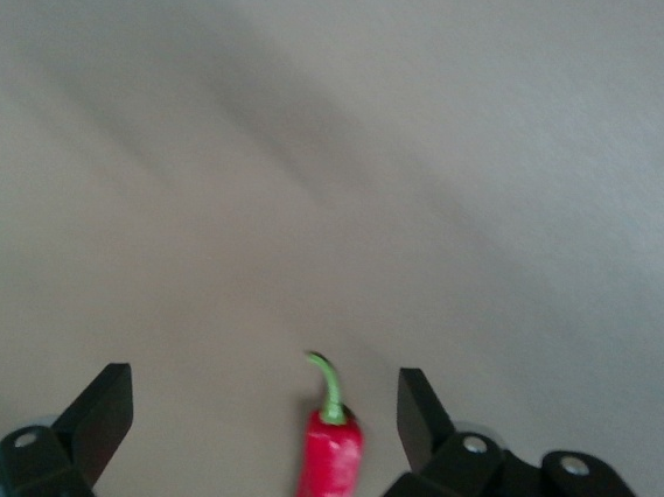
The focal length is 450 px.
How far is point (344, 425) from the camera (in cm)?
32.0
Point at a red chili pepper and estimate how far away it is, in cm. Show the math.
Pixel: (330, 456)
Opposite edges: (308, 424), (360, 428)
Size in the image = √((360 − 308)² + (428 − 424)²) = 52 px
Physical size ≈ 3.8 cm
Distance = focal length × physical size / size in the image = 450 × 3.8 / 52 = 32.9 cm
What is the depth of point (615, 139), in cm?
23.3
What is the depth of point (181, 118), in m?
0.287
